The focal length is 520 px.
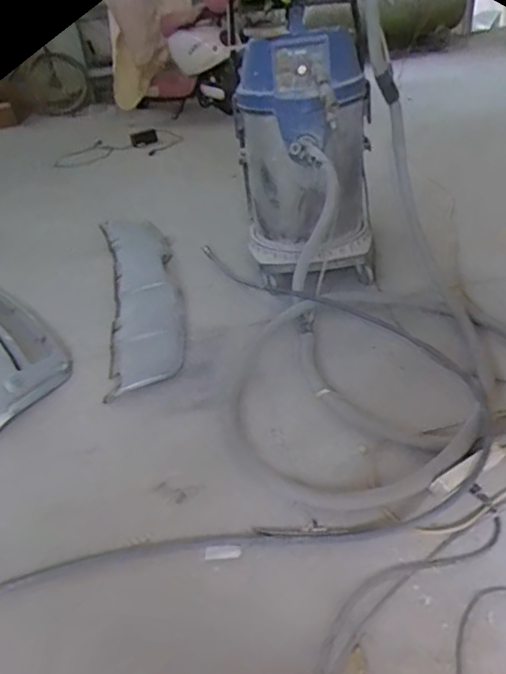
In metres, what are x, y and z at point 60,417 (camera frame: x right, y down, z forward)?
(-0.468, 0.195, 1.254)

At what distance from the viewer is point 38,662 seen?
2.700 feet

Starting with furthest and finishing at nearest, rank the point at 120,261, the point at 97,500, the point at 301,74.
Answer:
the point at 120,261 > the point at 301,74 > the point at 97,500

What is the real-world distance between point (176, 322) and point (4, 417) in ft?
1.818

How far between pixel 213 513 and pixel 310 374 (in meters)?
0.427

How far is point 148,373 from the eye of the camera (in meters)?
1.307

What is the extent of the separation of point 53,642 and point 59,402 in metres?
0.590

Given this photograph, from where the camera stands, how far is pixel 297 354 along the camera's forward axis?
4.281 feet

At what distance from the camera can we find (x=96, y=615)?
862 millimetres

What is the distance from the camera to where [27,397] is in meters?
1.281

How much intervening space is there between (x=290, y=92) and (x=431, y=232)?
2.385ft

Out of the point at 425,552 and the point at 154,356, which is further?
the point at 154,356

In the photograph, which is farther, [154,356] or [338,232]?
[338,232]

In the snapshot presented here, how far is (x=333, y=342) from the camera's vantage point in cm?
133.1

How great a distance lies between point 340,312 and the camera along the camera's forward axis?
1410 mm

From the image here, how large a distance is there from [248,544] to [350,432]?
0.322m

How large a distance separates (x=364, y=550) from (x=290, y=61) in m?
1.140

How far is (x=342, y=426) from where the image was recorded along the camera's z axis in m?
1.109

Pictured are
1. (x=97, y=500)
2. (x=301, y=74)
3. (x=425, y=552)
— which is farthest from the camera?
(x=301, y=74)

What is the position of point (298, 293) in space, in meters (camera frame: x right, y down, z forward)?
(0.125, -0.119, 1.418)

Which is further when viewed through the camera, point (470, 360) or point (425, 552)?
point (470, 360)

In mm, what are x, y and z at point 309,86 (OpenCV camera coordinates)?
(144, -646, 1326)

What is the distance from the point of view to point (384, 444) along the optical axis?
1.075 metres
